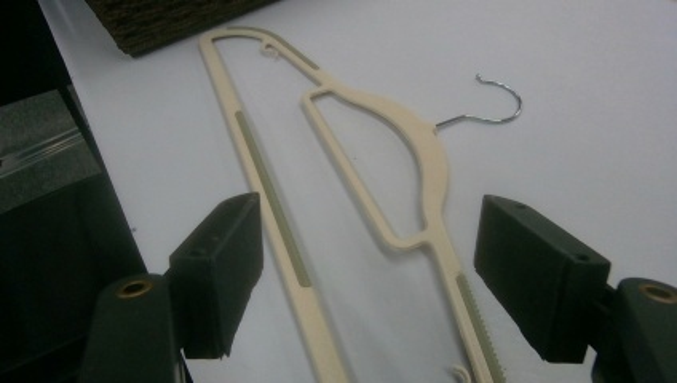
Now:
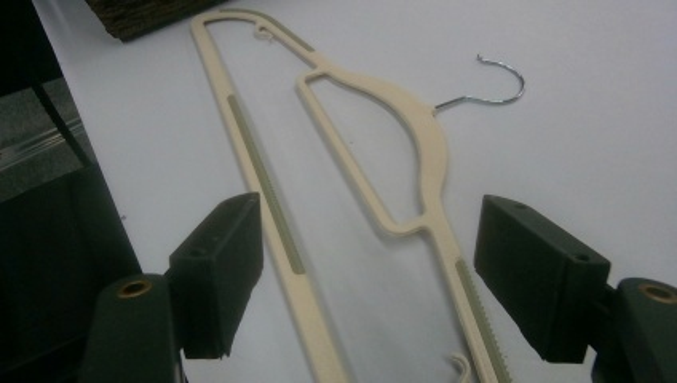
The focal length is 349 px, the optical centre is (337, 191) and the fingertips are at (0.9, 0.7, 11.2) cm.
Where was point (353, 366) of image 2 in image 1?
[358, 377]
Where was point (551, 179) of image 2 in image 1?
[548, 195]
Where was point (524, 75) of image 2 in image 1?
[521, 95]
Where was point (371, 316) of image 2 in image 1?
[375, 329]
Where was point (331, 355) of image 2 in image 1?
[336, 366]
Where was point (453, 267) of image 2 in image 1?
[454, 282]
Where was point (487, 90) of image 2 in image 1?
[486, 109]
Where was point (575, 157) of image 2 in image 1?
[571, 174]
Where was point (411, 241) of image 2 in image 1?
[413, 256]
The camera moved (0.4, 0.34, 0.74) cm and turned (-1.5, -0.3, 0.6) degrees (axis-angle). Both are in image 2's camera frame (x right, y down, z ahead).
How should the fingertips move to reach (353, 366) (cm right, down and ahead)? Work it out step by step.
Same point in image 1: (358, 377)
Lens distortion: small
Without the rotation = (358, 377) rotated by (1.5, 0.3, -0.6) degrees = (361, 365)
Disparity in x = 361 - 353 = 8 px, too small to triangulate
Depth ≈ 15.8 cm
Right of the camera = (x - centre x) × depth / focal length = (353 - 337) × 15.8 / 349 = 0.7 cm
Down from the camera = (y - centre y) × depth / focal length = (366 - 191) × 15.8 / 349 = 7.9 cm
From the fingertips = (right, down, depth) - fingertips = (0.7, 7.9, 15.8) - (0.9, 0.7, 11.2) = (-0.2, 7.2, 4.6) cm
If I closed now, would that point be between the fingertips? no
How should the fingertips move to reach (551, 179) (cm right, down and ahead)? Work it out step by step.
Same point in image 1: (548, 195)
Lens distortion: small
Without the rotation = (548, 195) rotated by (1.5, 0.3, -0.6) degrees = (551, 184)
Disparity in y = 184 - 179 = 5 px, too small to triangulate
Depth ≈ 20.7 cm
Right of the camera = (x - centre x) × depth / focal length = (551 - 337) × 20.7 / 349 = 12.7 cm
Down from the camera = (y - centre y) × depth / focal length = (179 - 191) × 20.7 / 349 = -0.7 cm
From the fingertips = (right, down, depth) - fingertips = (12.7, -0.7, 20.7) - (0.9, 0.7, 11.2) = (11.8, -1.4, 9.5) cm
If I closed now, would that point be between the fingertips? no
